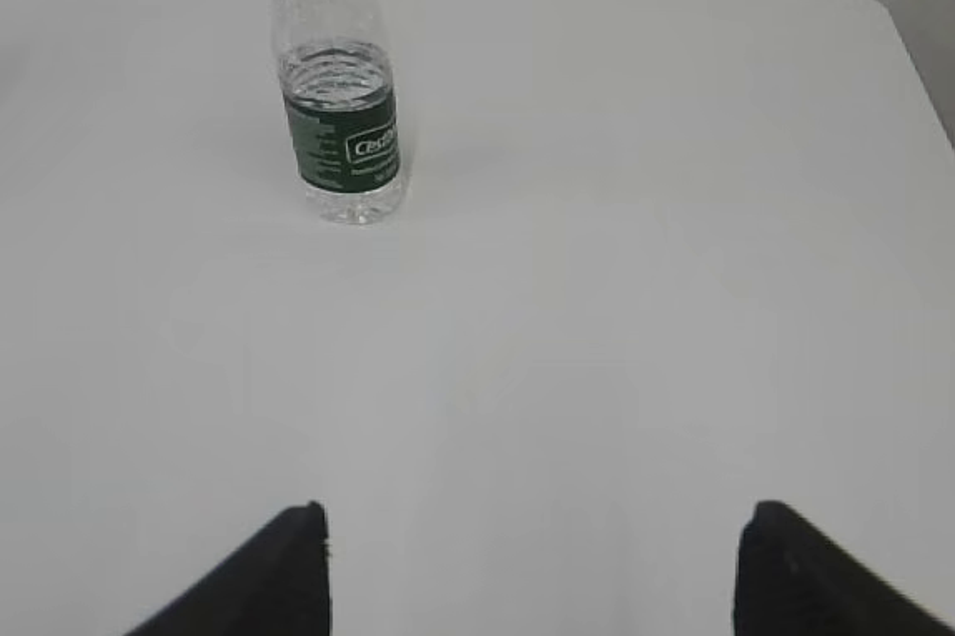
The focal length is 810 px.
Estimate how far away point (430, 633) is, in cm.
33.4
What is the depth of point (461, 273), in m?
0.467
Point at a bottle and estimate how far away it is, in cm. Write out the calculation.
Pixel: (341, 112)
Edges: (286, 112), (394, 94)
Size in the image = sqrt((394 - 286)^2 + (112 - 94)^2) = 109 px
Real size ≈ 5.8 cm
Distance from the camera = focal length * real size / size in the image = 810 * 5.8 / 109 = 43.1 cm
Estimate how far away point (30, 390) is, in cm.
40.2
